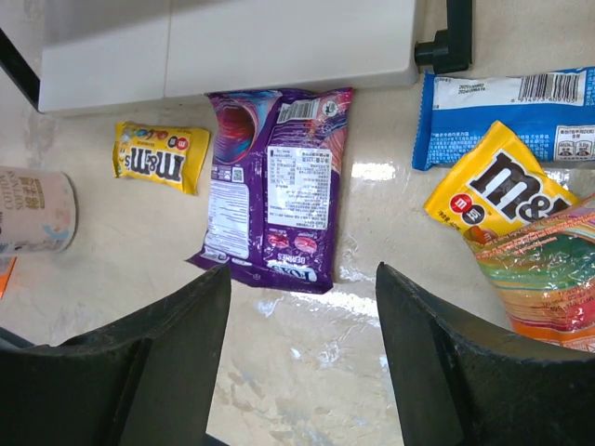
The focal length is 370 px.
For a 0.08 m opening, is the yellow bag at (160, 155) narrow enough?
[1] Yes [2] No
=> 1
depth of the blue bag at (510, 111)
[1] 0.205 m [2] 0.331 m
=> 1
In three-dimensional space, how far apart are the orange-striped packet at (549, 279) and the yellow bag at (160, 155)?
[1] 0.326 m [2] 0.601 m
=> 1
Which is farther from the spot the photo was taken from, the orange-striped packet at (549, 279) or the purple bag at (274, 182)?
[1] the orange-striped packet [2] the purple bag
=> 2
